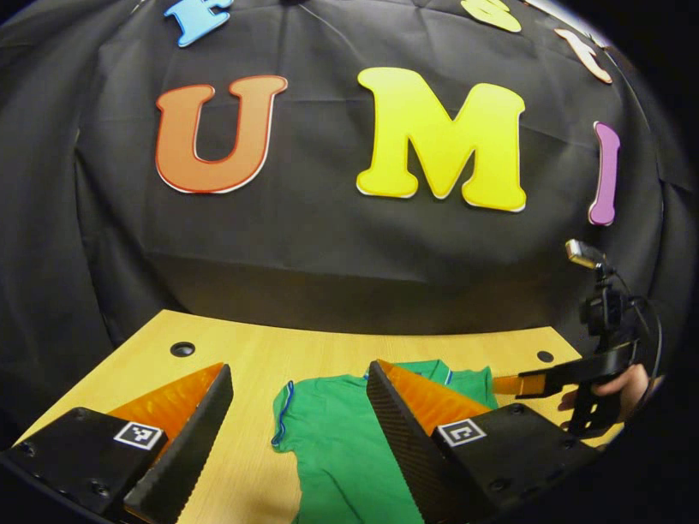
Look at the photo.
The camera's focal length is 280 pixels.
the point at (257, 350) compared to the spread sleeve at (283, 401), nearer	The spread sleeve at (283, 401).
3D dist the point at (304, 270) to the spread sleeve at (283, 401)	0.274 m.
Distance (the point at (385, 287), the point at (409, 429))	0.447 m.
